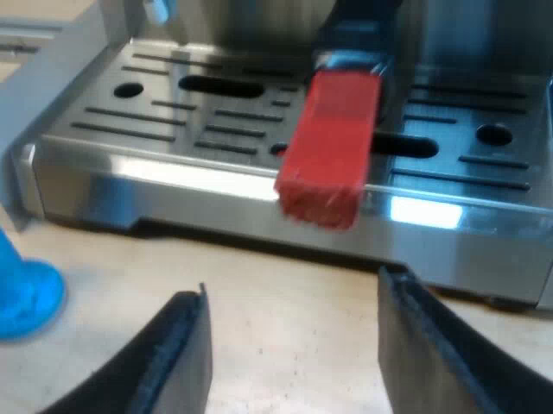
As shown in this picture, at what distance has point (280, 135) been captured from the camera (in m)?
0.316

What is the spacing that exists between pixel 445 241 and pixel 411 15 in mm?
159

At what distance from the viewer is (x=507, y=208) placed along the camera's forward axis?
262mm

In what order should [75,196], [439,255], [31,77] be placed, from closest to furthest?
[439,255], [75,196], [31,77]

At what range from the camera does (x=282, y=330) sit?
283 millimetres

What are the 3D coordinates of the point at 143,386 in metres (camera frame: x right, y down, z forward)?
(-0.022, 0.027, 0.084)

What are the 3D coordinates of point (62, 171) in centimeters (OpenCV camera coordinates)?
(-12.9, -2.6, 31.0)

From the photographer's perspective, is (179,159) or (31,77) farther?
(31,77)

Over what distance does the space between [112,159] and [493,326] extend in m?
0.229

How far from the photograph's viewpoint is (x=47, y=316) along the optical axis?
29.1 cm

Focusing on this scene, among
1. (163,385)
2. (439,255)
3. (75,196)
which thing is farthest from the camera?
(75,196)

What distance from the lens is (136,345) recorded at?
0.323 ft

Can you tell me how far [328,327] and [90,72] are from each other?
259 millimetres

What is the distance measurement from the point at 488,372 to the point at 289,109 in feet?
0.890

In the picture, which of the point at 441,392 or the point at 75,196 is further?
the point at 75,196

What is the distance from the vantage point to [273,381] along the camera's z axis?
263mm

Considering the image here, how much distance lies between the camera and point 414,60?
1.184ft

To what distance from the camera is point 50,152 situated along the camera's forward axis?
31.8 centimetres

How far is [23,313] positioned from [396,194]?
20.6 centimetres

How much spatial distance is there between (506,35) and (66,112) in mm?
287

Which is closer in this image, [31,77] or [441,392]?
[441,392]

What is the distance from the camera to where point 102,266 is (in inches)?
12.84

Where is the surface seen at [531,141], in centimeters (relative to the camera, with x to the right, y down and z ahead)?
(13.8, -4.2, 29.6)
